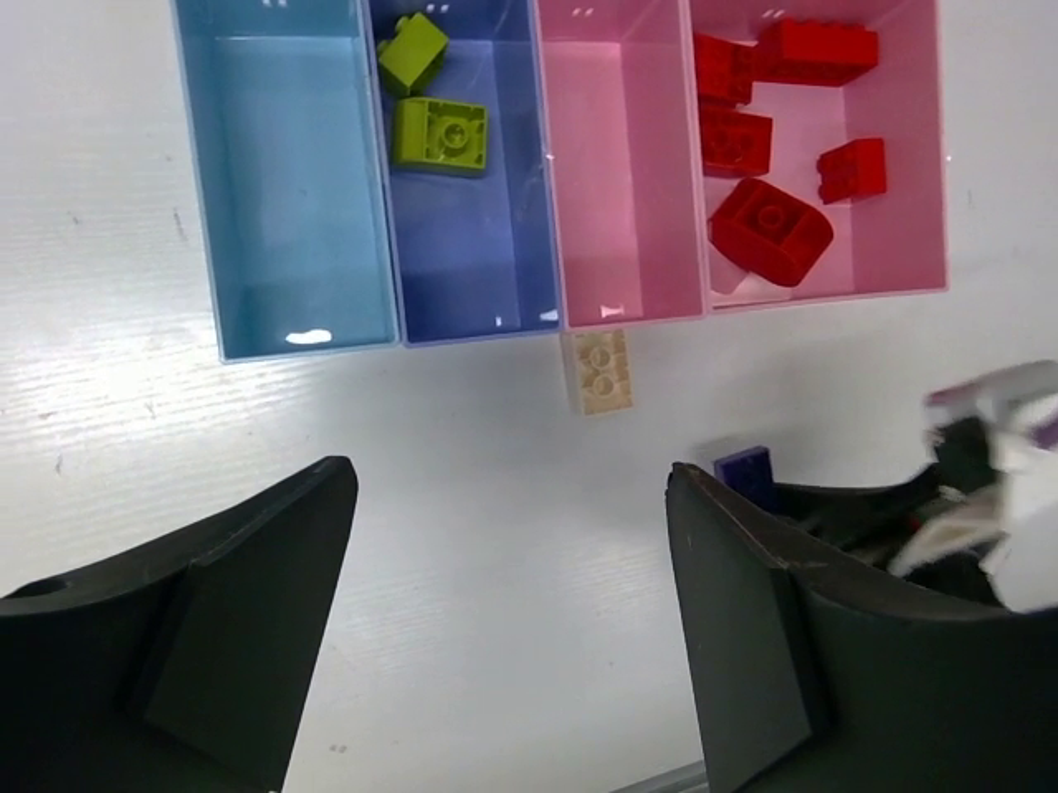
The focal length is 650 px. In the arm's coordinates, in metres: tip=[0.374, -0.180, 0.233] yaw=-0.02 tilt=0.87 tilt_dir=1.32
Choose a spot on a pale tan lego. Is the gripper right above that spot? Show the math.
Pale tan lego: pixel (597, 356)
Spot straight below the gripper: (412, 415)
Gap right in the picture ≈ 0.101 m
Gap up in the picture ≈ 0.034 m
Picture right, in the arm's axes = (cos(yaw), sin(yaw)) = (cos(-0.02), sin(-0.02)) = (1.000, -0.020)
Picture up, in the arm's axes = (-sin(yaw), cos(yaw)) = (0.020, 1.000)
Move = gap right × picture right + gap up × picture up = 0.101 × (1.000, -0.020) + 0.034 × (0.020, 1.000) = (0.102, 0.032) m
New position = tip + move = (0.374, -0.180) + (0.102, 0.032) = (0.476, -0.148) m
Distance to move = √(0.102² + 0.032²) = 0.107 m
Lined up (within 0.02 m)? 0.107 ≥ 0.02, so no
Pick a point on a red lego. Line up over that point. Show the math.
Red lego: pixel (766, 230)
Spot straight below the gripper: (412, 415)
Gap right in the picture ≈ 0.187 m
Gap up in the picture ≈ 0.105 m
Picture right, in the arm's axes = (cos(yaw), sin(yaw)) = (cos(-0.02), sin(-0.02)) = (1.000, -0.020)
Picture up, in the arm's axes = (-sin(yaw), cos(yaw)) = (0.020, 1.000)
Move = gap right × picture right + gap up × picture up = 0.187 × (1.000, -0.020) + 0.105 × (0.020, 1.000) = (0.189, 0.101) m
New position = tip + move = (0.374, -0.180) + (0.189, 0.101) = (0.563, -0.079) m
Distance to move = √(0.189² + 0.101²) = 0.214 m
Lined up before moving (within 0.02 m)? 0.214 ≥ 0.02, so no
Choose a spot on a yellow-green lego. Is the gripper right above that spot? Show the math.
Yellow-green lego: pixel (438, 132)
Spot straight below the gripper: (412, 415)
Gap right in the picture ≈ 0.011 m
Gap up in the picture ≈ 0.147 m
Picture right, in the arm's axes = (cos(yaw), sin(yaw)) = (cos(-0.02), sin(-0.02)) = (1.000, -0.020)
Picture up, in the arm's axes = (-sin(yaw), cos(yaw)) = (0.020, 1.000)
Move = gap right × picture right + gap up × picture up = 0.011 × (1.000, -0.020) + 0.147 × (0.020, 1.000) = (0.014, 0.147) m
New position = tip + move = (0.374, -0.180) + (0.014, 0.147) = (0.388, -0.033) m
Distance to move = √(0.014² + 0.147²) = 0.148 m
Lined up (within 0.02 m)? 0.148 ≥ 0.02, so no
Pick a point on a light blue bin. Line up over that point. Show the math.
Light blue bin: pixel (276, 70)
Spot straight below the gripper: (412, 415)
Gap right in the picture ≈ -0.070 m
Gap up in the picture ≈ 0.176 m
Picture right, in the arm's axes = (cos(yaw), sin(yaw)) = (cos(-0.02), sin(-0.02)) = (1.000, -0.020)
Picture up, in the arm's axes = (-sin(yaw), cos(yaw)) = (0.020, 1.000)
Move = gap right × picture right + gap up × picture up = -0.070 × (1.000, -0.020) + 0.176 × (0.020, 1.000) = (-0.066, 0.177) m
New position = tip + move = (0.374, -0.180) + (-0.066, 0.177) = (0.308, -0.003) m
Distance to move = √((-0.066)² + 0.177²) = 0.189 m
Lined up before moving (within 0.02 m)? 0.189 ≥ 0.02, so no
